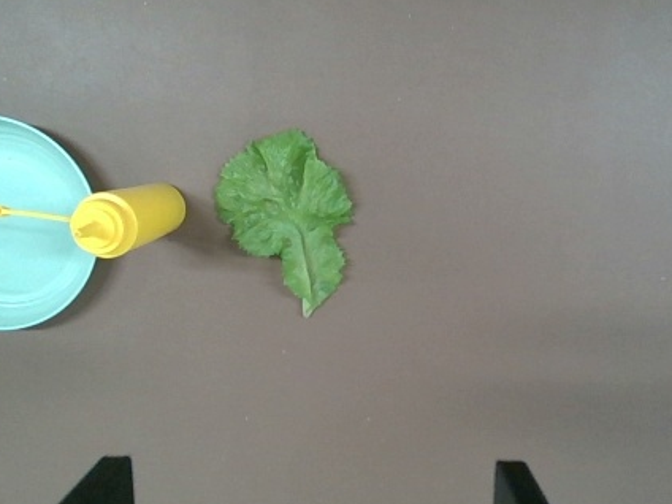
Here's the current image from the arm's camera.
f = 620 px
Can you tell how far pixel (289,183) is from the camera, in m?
0.561 m
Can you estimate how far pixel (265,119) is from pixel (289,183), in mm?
63 mm
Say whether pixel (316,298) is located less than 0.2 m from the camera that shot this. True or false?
False
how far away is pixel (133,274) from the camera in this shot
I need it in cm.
59.6 cm
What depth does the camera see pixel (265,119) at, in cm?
56.5 cm
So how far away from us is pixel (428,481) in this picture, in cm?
61.2 cm
